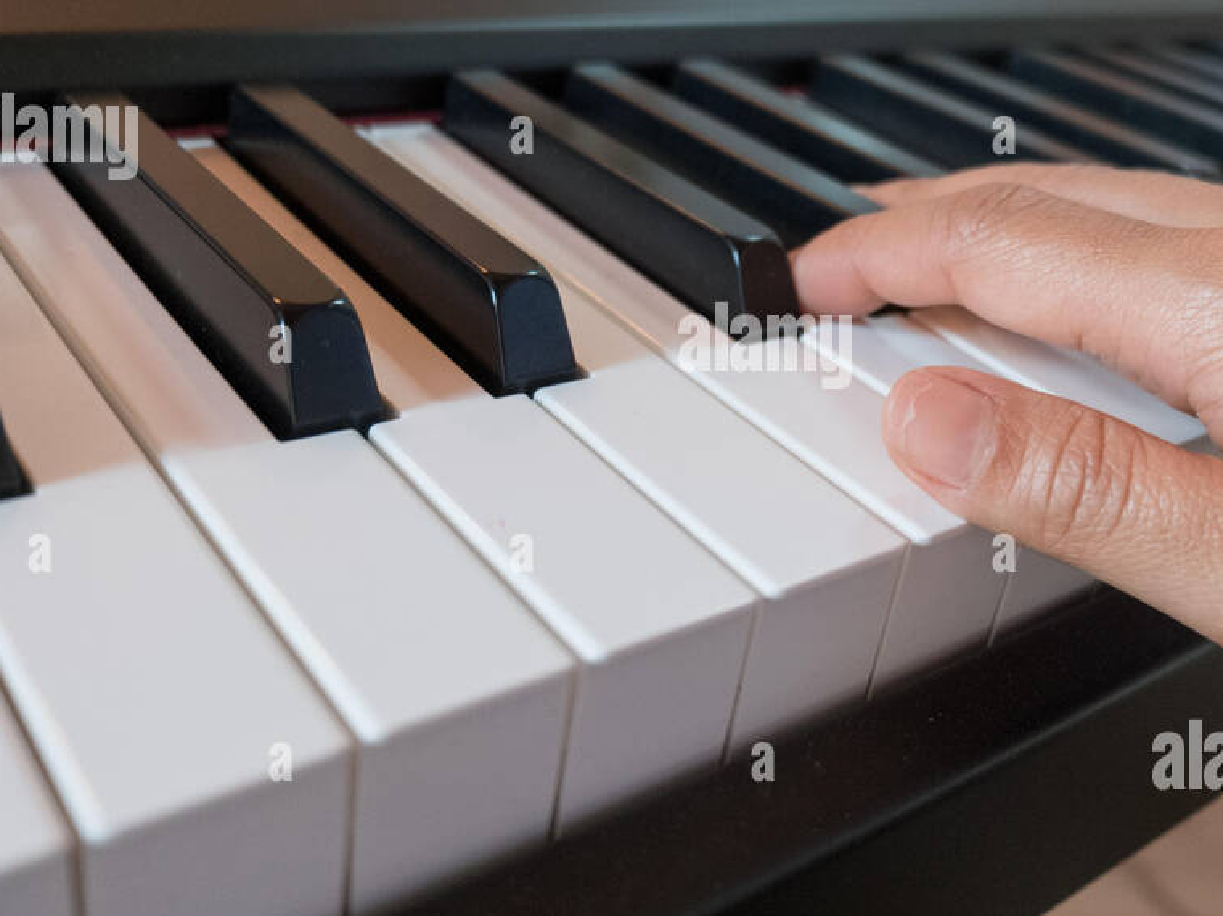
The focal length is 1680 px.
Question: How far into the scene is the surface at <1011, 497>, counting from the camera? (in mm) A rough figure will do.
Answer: 268mm

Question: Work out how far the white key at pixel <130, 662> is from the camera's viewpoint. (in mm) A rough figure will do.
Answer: 207mm

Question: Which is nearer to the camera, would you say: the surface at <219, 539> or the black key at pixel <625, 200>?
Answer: The surface at <219, 539>

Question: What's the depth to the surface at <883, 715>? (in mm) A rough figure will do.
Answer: 277mm

